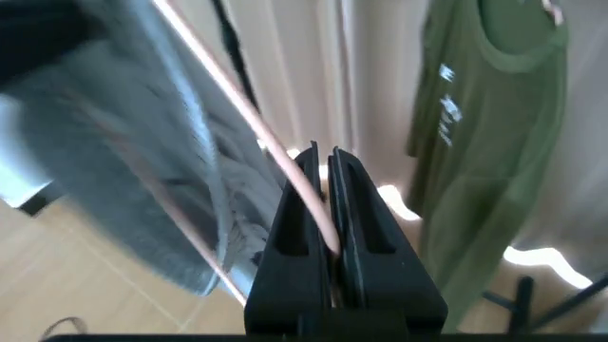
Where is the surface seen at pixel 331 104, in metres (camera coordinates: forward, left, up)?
(0.980, -0.092, 0.209)

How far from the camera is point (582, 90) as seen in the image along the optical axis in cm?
59.9

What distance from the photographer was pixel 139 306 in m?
1.004

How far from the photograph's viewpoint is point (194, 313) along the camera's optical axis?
96.2 cm

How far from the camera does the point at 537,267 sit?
2.967 ft

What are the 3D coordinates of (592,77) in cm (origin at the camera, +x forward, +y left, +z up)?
(57.4, -54.4, 17.5)

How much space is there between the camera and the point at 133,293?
3.394 feet

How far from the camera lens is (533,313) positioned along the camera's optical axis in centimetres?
83.3

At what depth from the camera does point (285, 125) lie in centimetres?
116.5

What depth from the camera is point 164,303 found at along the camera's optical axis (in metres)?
0.997

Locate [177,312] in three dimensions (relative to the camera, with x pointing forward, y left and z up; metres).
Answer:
(0.974, 0.395, -0.448)

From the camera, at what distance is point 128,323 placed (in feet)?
3.198
